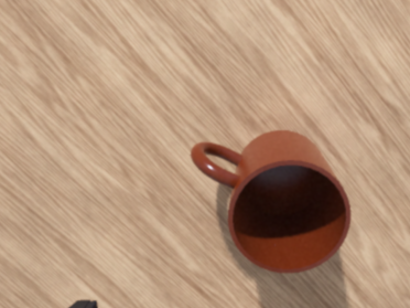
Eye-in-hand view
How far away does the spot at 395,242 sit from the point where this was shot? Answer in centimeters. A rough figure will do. 31 cm
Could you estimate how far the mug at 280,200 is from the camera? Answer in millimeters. 307 mm
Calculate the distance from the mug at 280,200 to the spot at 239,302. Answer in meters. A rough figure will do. 0.11 m
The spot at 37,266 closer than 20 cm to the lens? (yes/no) no
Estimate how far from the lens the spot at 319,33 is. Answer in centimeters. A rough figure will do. 27 cm
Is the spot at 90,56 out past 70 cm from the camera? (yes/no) no
